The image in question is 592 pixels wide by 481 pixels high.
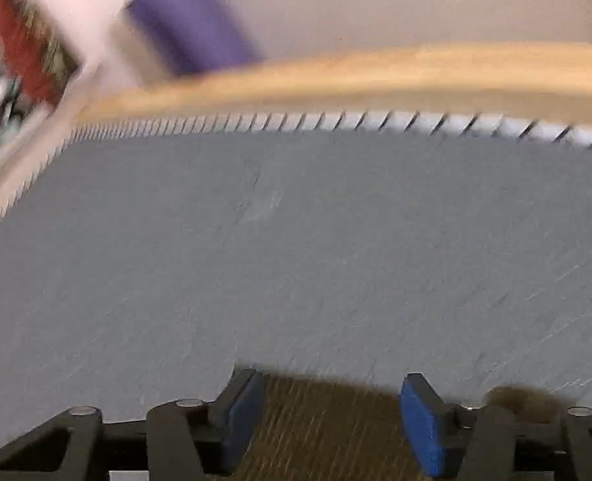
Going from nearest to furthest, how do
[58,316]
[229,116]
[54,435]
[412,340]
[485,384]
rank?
[54,435], [485,384], [412,340], [58,316], [229,116]

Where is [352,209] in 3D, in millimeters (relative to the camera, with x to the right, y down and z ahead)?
(48, -27, 416)

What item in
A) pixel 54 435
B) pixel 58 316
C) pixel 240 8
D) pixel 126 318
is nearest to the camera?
pixel 54 435

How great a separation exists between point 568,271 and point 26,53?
139.0cm

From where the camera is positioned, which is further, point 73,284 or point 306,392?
point 73,284

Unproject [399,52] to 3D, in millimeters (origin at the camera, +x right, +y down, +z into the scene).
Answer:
(103, -195, 470)

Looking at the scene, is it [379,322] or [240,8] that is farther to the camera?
[240,8]

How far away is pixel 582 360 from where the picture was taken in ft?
0.72

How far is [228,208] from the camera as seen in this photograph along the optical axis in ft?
1.75

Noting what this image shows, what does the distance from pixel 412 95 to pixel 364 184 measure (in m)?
0.10

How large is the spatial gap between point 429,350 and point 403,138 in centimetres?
22.9

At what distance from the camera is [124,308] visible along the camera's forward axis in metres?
0.51

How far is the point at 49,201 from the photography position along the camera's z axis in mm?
991

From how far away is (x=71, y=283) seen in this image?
63.9cm

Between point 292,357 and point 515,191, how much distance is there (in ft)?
0.66

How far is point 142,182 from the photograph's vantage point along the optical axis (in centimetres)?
73.0

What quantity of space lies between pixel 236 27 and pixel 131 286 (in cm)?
83.1

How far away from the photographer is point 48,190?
3.503ft

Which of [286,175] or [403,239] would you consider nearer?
[403,239]

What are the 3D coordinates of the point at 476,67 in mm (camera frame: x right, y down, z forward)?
(150, -149, 378)

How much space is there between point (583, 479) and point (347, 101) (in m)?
0.48

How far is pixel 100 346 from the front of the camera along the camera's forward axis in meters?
0.49

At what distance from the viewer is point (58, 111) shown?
1.27 meters
